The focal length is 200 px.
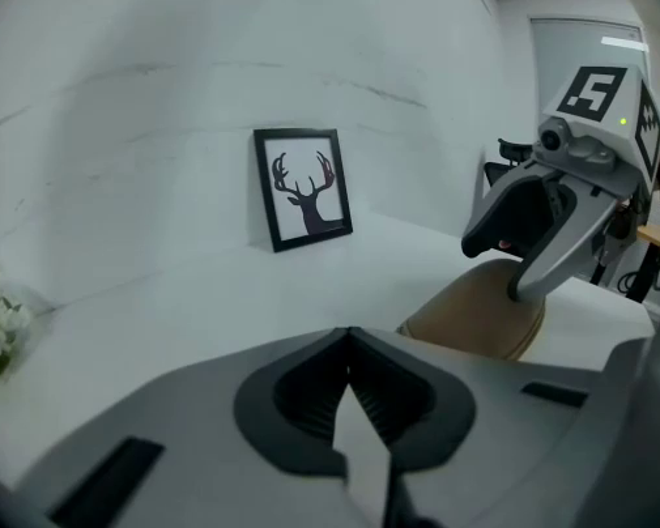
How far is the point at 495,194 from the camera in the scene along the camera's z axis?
136 millimetres

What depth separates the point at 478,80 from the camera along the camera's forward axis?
1.939ft

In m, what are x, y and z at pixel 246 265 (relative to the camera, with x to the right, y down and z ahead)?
(-0.124, 0.005, 0.283)

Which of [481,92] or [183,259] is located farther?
[481,92]

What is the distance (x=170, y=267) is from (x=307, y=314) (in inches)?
9.55

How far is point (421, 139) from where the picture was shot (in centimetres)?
49.4

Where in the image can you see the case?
(480,319)

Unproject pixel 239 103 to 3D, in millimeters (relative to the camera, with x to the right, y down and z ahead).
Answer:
(-146, -240, 231)

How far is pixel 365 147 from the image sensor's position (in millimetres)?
395

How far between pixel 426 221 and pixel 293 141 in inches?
22.57

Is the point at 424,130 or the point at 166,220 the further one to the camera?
the point at 424,130

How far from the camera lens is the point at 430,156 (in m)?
0.55

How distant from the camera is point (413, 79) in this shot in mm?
382

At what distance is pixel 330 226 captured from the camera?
34.5 cm

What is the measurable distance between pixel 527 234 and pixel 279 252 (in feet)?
1.07

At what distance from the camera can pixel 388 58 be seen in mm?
315

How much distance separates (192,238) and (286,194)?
167mm
